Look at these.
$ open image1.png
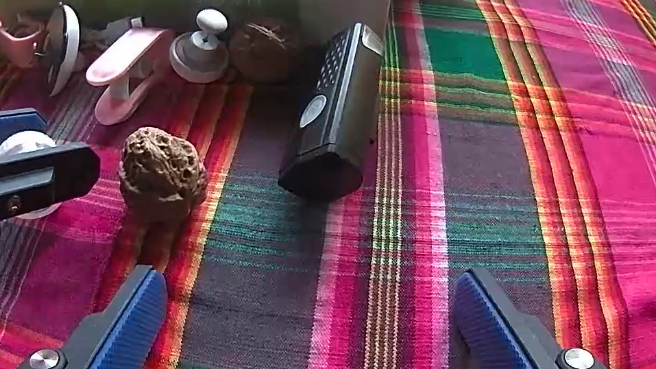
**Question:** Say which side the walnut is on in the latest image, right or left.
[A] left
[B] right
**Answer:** [A] left

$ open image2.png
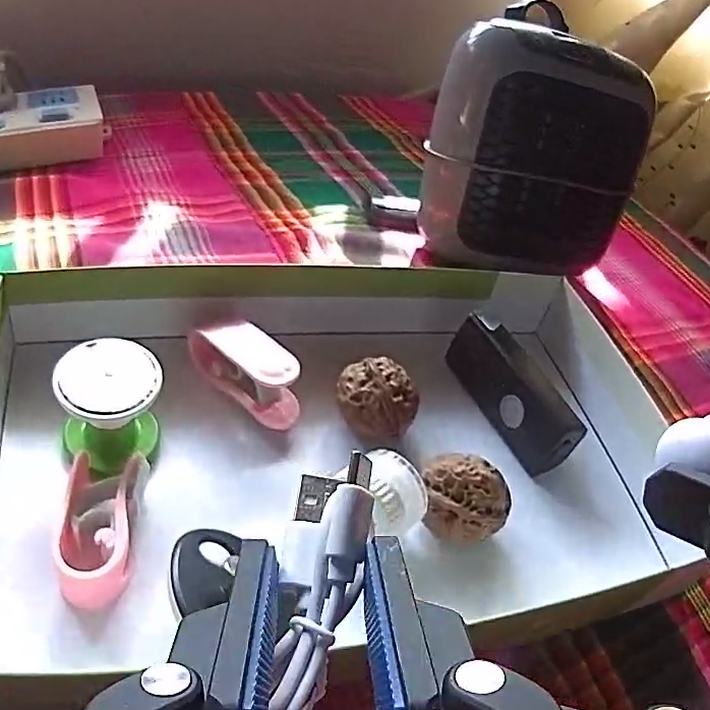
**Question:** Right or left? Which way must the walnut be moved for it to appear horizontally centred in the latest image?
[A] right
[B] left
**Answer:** [B] left

